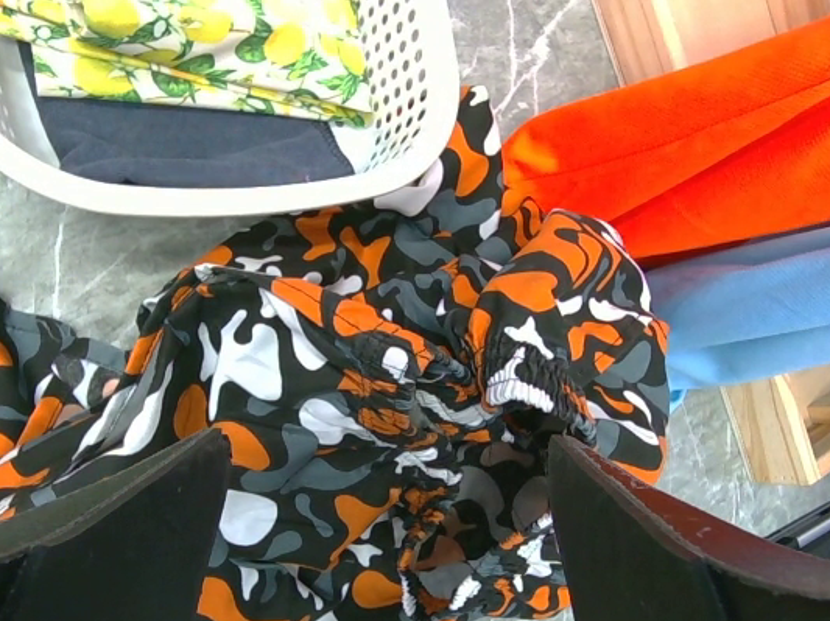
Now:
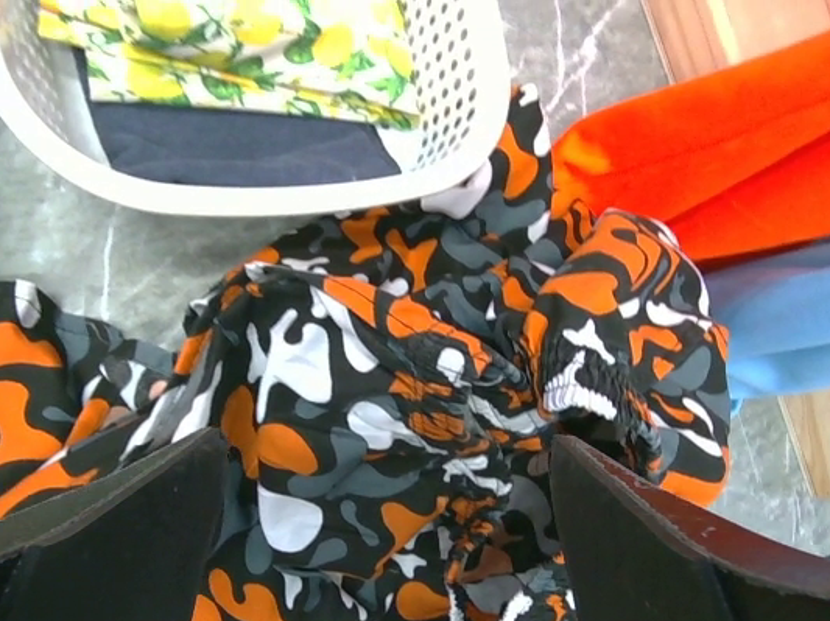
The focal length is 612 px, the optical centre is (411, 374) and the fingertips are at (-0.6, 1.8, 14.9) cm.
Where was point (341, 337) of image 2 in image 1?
[290, 336]
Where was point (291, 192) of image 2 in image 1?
[244, 192]
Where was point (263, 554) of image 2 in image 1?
[219, 548]
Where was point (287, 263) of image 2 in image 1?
[239, 262]
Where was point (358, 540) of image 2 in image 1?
[313, 532]
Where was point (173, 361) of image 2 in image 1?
[125, 360]
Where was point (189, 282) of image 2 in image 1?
[142, 279]
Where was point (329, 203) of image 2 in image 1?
[282, 203]
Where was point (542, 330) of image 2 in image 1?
[486, 327]
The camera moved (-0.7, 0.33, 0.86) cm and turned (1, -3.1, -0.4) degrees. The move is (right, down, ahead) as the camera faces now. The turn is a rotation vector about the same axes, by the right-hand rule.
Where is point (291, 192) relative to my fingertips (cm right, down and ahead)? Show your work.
In image 1: (244, 192)
Lens distortion: small
With the camera's turn undone = (244, 192) rotated by (-1, 3.1, 0.4) degrees = (281, 205)
Disparity in y = 205 − 192 = 13 px
Pixels from centre = 205 − 374 = -169 px
Depth = (focal length × move down − pixels from centre × move ahead) ÷ disparity = (612 × 0.33 − (-169) × 0.86) ÷ 13 = (201.96 − (-145.34)) ÷ 13 = 347.3 ÷ 13 = 26.7 cm
Right of the camera = (x − centre x) × depth ÷ focal length = (291 − 411) × 26.7 ÷ 612 = -5.2 cm
Down from the camera = (y − centre y) × depth ÷ focal length = (192 − 374) × 26.7 ÷ 612 = -7.9 cm
From the fingertips = (right, down, depth) − fingertips = (-5.2, -7.9, 26.7) − (-0.6, 1.8, 14.9) = (-4.6, -9.7, 11.8) cm
Between the fingers? no
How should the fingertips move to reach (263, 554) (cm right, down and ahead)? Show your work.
In image 1: (219, 548)
Lens distortion: small
With the camera's turn undone = (219, 548) rotated by (-1, 3.1, 0.4) degrees = (253, 556)
Disparity in x = 253 − 263 = -10 px
Pixels from centre = 253 − 411 = -158 px
Depth = (focal length × move right − pixels from centre × move ahead) ÷ disparity = (612 × (-0.7) − (-158) × 0.86) ÷ (-10) = (-428.4 − (-135.88)) ÷ (-10) = -292.52 ÷ (-10) = 29.3 cm
Right of the camera = (x − centre x) × depth ÷ focal length = (263 − 411) × 29.3 ÷ 612 = -7.1 cm
Down from the camera = (y − centre y) × depth ÷ focal length = (554 − 374) × 29.3 ÷ 612 = 8.6 cm
From the fingertips = (right, down, depth) − fingertips = (-7.1, 8.6, 29.3) − (-0.6, 1.8, 14.9) = (-6.5, 6.8, 14.4) cm
Between the fingers? no
